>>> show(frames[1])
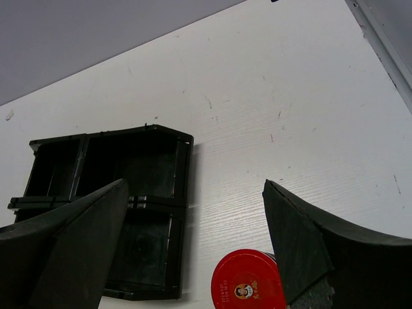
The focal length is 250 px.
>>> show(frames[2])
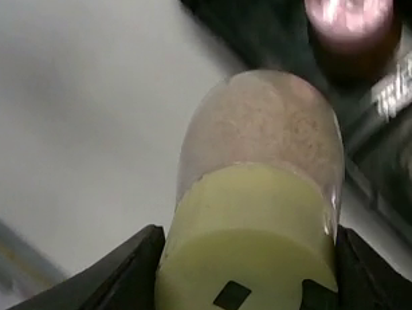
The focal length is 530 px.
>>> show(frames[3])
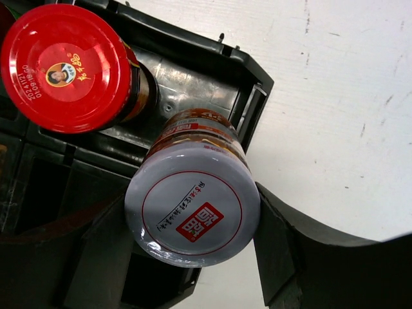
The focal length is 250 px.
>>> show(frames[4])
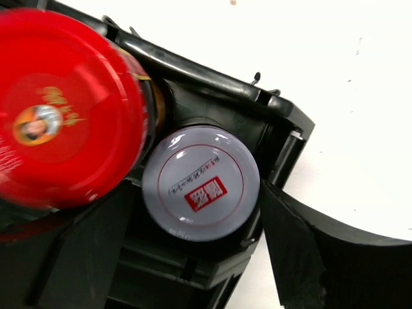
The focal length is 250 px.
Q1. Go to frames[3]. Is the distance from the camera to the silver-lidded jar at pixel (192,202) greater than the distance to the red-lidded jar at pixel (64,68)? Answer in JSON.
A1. {"value": false}

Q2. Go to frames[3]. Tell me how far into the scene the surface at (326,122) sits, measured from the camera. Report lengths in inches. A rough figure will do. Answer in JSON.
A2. {"value_in": 11}

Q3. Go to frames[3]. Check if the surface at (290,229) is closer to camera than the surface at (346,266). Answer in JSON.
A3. {"value": false}

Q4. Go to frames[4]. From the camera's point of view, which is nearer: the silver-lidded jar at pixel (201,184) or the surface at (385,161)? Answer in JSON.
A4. {"value": "silver-lidded jar at pixel (201,184)"}

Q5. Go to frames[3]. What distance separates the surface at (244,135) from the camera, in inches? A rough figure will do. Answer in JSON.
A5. {"value_in": 10}

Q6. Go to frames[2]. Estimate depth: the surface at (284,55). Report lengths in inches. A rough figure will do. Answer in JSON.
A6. {"value_in": 15}

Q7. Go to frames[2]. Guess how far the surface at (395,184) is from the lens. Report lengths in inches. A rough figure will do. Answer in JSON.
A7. {"value_in": 14}

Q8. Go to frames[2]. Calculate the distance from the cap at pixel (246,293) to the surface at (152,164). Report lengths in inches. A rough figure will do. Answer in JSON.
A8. {"value_in": 12}

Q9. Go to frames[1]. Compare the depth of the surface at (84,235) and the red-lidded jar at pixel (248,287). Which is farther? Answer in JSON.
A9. {"value": "red-lidded jar at pixel (248,287)"}

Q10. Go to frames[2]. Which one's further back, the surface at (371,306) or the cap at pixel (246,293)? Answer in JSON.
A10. {"value": "cap at pixel (246,293)"}

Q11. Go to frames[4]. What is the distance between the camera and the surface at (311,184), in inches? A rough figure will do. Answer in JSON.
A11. {"value_in": 9}

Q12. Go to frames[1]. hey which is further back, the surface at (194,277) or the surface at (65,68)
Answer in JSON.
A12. {"value": "surface at (65,68)"}

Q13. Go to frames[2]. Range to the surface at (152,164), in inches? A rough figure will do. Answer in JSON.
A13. {"value_in": 16}

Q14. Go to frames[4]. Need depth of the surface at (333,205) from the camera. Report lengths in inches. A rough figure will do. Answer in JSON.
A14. {"value_in": 9}

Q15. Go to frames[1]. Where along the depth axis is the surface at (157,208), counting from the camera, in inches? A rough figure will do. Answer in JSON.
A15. {"value_in": 14}

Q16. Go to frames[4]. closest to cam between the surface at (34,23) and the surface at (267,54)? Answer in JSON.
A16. {"value": "surface at (34,23)"}

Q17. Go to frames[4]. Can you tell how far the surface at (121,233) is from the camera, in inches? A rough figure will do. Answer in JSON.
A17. {"value_in": 5}

